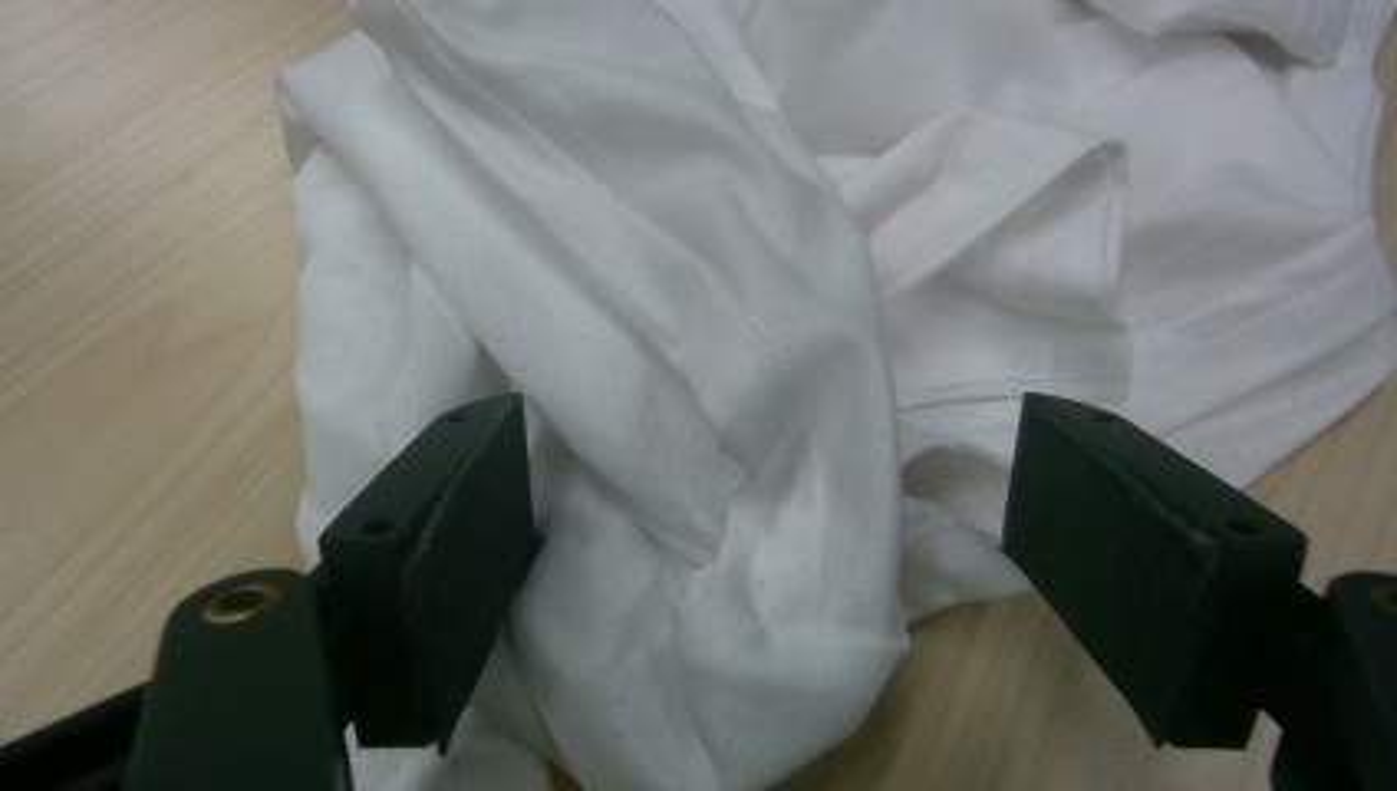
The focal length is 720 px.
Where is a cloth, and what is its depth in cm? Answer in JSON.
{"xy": [742, 298], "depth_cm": 9.4}
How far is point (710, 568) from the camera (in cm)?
8.9
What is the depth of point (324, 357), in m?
0.108
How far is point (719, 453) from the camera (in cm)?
9.1
